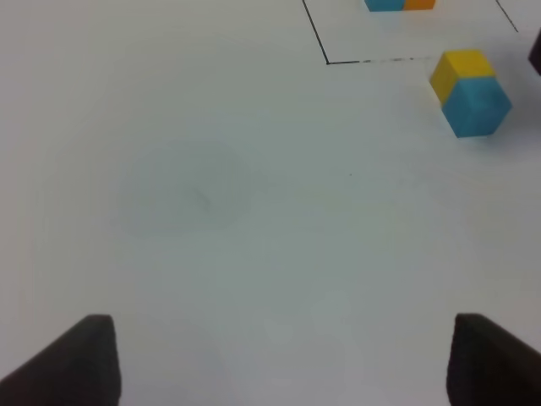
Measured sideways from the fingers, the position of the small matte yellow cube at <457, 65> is one hundred seventy-one millimetres right.
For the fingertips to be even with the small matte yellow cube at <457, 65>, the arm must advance three hundred ninety-seven millimetres.
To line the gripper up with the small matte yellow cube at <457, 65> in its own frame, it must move seven millimetres up.
